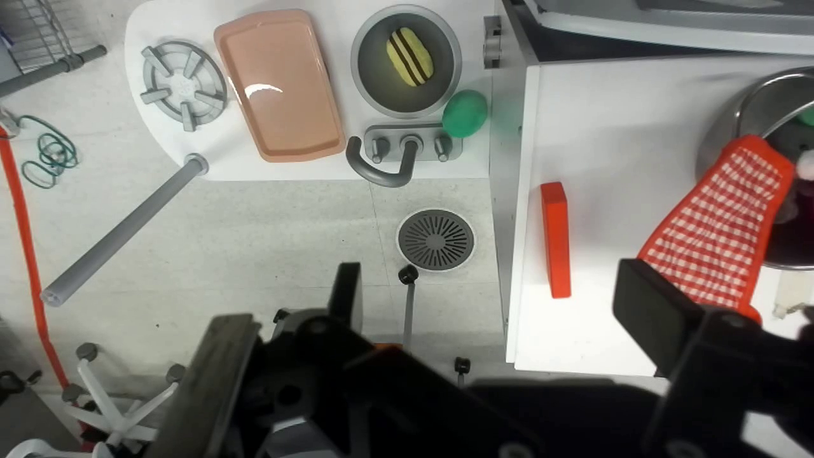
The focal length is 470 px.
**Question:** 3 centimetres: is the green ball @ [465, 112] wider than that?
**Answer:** yes

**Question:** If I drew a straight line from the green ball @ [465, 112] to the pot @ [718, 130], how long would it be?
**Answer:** about 38.9 centimetres

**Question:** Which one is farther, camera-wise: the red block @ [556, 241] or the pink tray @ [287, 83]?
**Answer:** the pink tray

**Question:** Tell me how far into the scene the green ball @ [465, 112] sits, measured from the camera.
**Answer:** about 66.2 centimetres

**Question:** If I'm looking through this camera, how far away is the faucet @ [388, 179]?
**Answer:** about 61.5 centimetres

